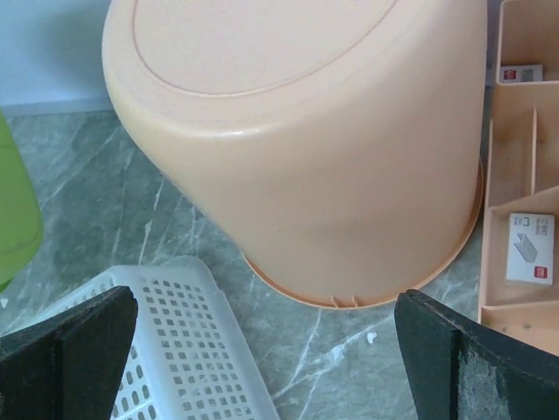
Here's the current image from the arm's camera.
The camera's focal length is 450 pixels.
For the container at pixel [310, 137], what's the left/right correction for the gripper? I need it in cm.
right by 1.8cm
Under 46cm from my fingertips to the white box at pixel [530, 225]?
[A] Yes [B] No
A
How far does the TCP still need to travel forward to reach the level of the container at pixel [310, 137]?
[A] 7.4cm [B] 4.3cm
A
